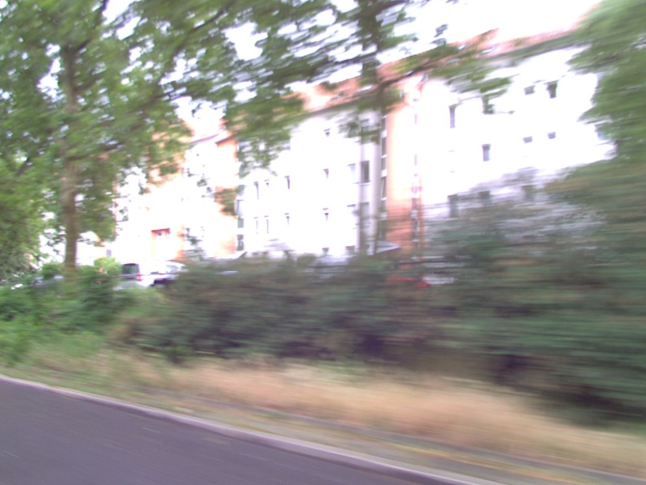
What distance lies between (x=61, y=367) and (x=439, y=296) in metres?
6.79

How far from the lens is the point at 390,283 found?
6.38 meters

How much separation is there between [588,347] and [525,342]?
2.04ft

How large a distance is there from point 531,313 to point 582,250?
2.97 ft

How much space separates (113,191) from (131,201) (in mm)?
4416

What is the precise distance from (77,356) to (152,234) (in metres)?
46.8

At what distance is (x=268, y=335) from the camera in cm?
737

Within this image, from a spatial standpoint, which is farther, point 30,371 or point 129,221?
point 129,221

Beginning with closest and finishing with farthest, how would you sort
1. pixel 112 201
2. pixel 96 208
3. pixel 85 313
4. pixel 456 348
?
pixel 456 348 < pixel 85 313 < pixel 96 208 < pixel 112 201

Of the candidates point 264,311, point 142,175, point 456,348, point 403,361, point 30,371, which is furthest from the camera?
point 142,175

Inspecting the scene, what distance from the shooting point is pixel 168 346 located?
28.3ft

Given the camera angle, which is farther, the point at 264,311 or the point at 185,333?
the point at 185,333

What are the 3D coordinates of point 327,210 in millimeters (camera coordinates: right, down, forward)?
(315, -2067, 40683)

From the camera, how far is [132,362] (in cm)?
835

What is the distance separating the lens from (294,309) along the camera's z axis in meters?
7.04

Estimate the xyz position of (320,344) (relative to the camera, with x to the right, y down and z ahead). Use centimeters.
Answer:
(-4, 131, 770)

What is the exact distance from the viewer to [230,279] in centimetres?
775

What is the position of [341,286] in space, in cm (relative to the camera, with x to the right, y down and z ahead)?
(22, 51, 688)

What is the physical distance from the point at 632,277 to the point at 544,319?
1163 mm

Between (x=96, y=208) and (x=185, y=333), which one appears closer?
(x=185, y=333)

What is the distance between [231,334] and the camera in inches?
304

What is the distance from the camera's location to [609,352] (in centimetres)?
467

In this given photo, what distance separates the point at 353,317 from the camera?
677 cm
